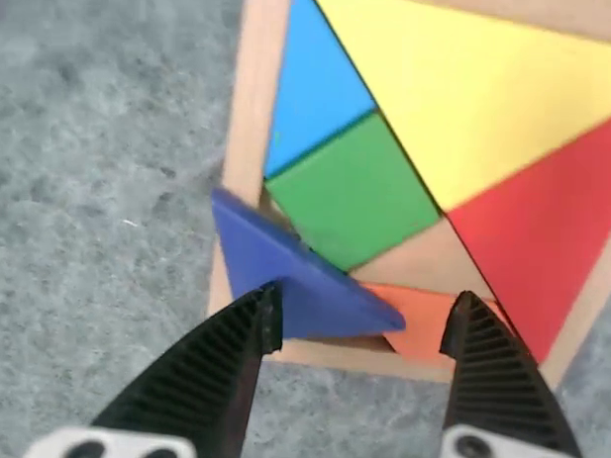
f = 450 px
- depth from camera for the point at column 42, row 402
Measure in cm. Round it.
- 17 centimeters
- what is distance of the point at column 177, row 99 to the camera
Measure in cm. Round it.
- 12 centimeters
- What depth does the camera see the point at column 27, row 249 at? Measure in cm. Round it.
- 14 centimeters
- the depth at the point at column 500, row 396? Measure in cm. Round it.
- 9 centimeters
